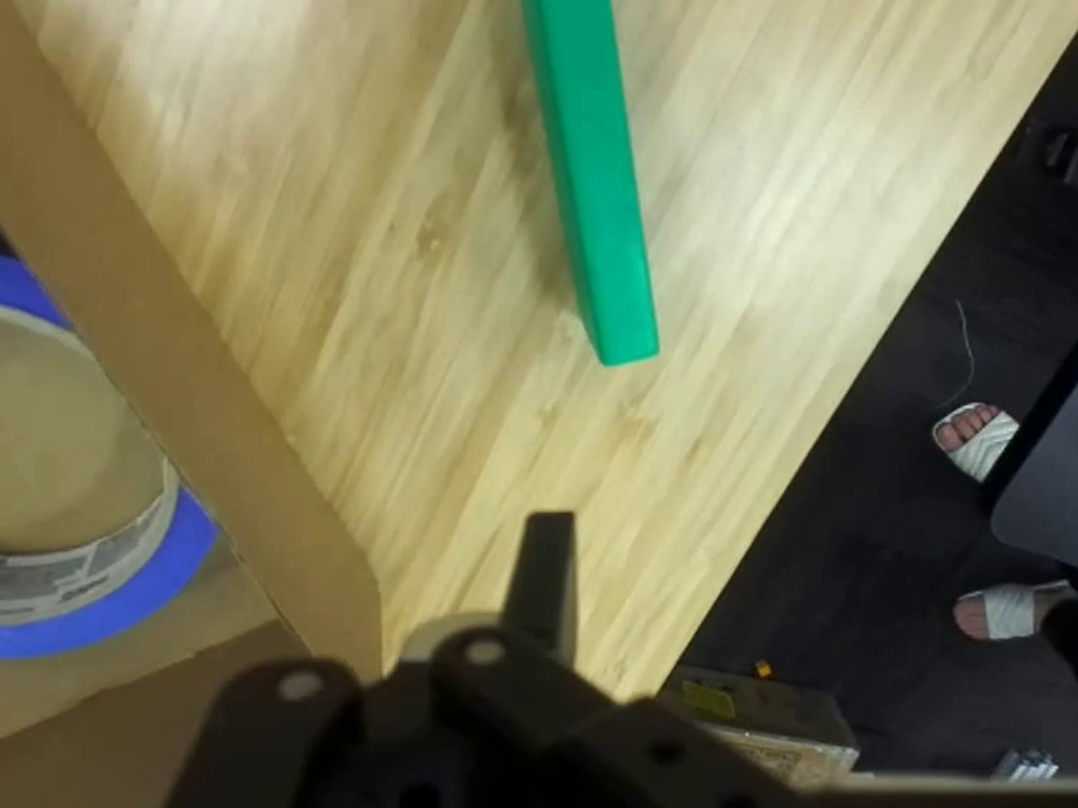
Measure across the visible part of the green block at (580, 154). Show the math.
Actual size: about 1.7 cm
Edge pixels: (552, 160), (630, 146)
Size in pixels = sqrt((630 - 552)^2 + (160 - 146)^2) = 79 px
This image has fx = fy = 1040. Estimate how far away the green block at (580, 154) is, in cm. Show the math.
Distance from the camera = focal length * actual size / size in pixels = 1040 * 1.7 / 79 = 22.4 cm
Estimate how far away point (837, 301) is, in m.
0.290
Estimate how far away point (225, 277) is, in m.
0.245
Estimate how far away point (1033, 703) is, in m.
1.711
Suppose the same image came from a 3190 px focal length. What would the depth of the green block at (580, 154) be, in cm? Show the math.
Distance from the camera = focal length * actual size / size in pixels = 3190 * 1.7 / 79 = 68.6 cm
